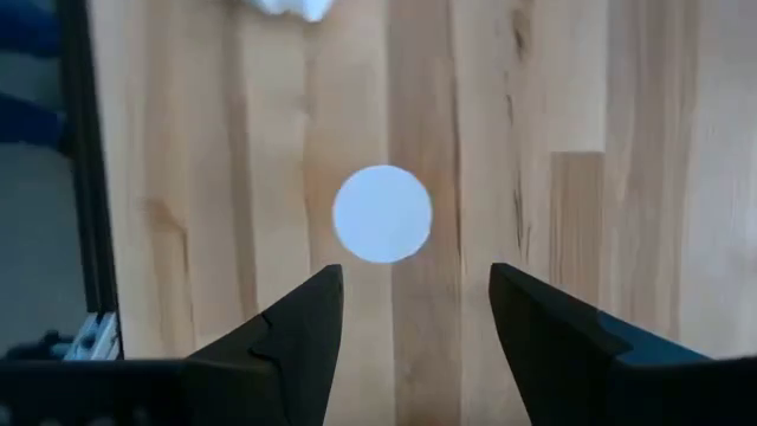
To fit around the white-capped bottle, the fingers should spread 4.5 cm.
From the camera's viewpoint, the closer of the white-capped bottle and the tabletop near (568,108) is the white-capped bottle.
